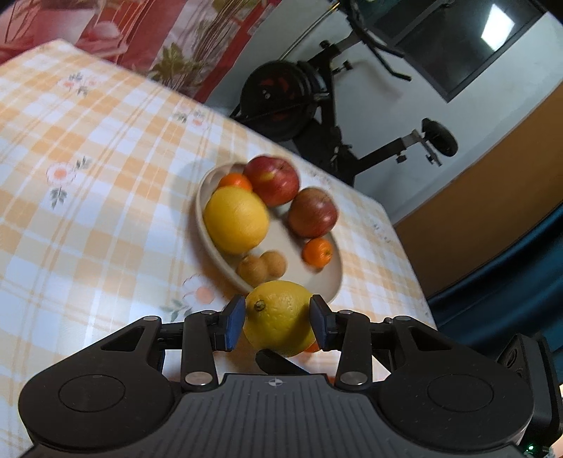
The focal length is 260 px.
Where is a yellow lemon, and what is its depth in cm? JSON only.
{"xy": [280, 322], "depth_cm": 14.8}
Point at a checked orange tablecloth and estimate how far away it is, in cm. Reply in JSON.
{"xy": [88, 211], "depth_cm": 18.1}
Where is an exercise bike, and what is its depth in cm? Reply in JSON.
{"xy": [317, 102], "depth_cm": 117.5}
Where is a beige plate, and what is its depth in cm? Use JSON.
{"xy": [334, 282], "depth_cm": 30.3}
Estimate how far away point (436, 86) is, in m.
1.077
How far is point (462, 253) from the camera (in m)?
0.762
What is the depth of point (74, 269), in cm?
15.1
